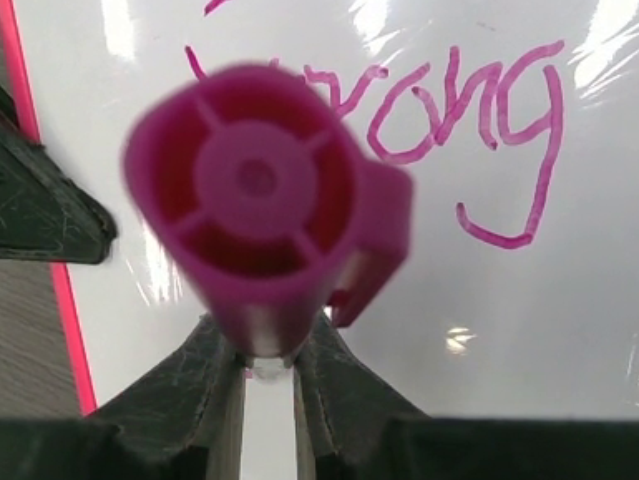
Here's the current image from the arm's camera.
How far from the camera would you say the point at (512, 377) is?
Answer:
17.4 cm or so.
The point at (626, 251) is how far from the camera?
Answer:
15.6 cm from the camera.
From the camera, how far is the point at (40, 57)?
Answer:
Looks like 18.2 cm.
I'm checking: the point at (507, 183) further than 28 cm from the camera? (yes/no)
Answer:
No
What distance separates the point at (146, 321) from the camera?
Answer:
The camera is 19.7 cm from the point at (146, 321).
